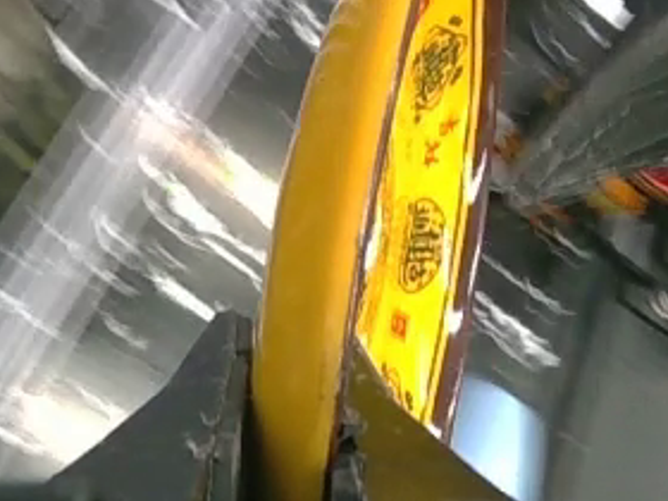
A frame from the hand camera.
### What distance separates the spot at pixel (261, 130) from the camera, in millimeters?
558 millimeters.

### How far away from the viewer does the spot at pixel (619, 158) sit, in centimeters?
I'd say 25.5 centimeters.

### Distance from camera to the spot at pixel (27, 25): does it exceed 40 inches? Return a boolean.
False

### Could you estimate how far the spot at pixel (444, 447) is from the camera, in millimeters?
It's 92 millimeters away.

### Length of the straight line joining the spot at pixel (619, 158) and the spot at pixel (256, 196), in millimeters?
They're about 317 millimeters apart.

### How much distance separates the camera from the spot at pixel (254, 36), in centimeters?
It's about 56.8 centimeters away.

